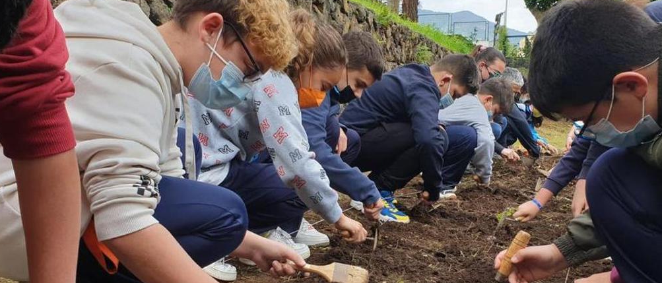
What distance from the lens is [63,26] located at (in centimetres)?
178

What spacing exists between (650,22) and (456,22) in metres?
40.0

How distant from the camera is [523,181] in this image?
278 inches

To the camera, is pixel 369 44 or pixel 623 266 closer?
pixel 623 266

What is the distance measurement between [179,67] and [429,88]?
3269 millimetres

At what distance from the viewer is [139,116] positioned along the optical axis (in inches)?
62.8

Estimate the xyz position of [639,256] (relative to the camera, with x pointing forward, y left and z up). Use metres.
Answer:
(2.30, -1.12, -0.42)

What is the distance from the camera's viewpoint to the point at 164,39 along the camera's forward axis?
2018 mm

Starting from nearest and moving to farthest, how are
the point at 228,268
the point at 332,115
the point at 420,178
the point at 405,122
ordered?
the point at 228,268
the point at 332,115
the point at 405,122
the point at 420,178

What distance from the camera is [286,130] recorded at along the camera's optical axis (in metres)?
2.87

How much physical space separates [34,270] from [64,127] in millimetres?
274

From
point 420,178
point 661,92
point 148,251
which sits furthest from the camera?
point 420,178

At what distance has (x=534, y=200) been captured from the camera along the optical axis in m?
3.71

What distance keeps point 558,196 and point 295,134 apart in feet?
12.8

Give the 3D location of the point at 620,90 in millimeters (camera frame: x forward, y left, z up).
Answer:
(2013, -918, 163)

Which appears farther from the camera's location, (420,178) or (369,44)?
(420,178)

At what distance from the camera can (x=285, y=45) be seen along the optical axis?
2202 millimetres

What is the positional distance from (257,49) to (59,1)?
1995mm

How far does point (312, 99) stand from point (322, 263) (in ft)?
2.91

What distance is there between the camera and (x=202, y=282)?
4.95ft

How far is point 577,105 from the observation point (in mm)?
2085

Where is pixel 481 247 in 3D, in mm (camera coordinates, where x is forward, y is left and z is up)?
(3681, -881, -623)

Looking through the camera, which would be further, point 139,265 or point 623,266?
point 623,266
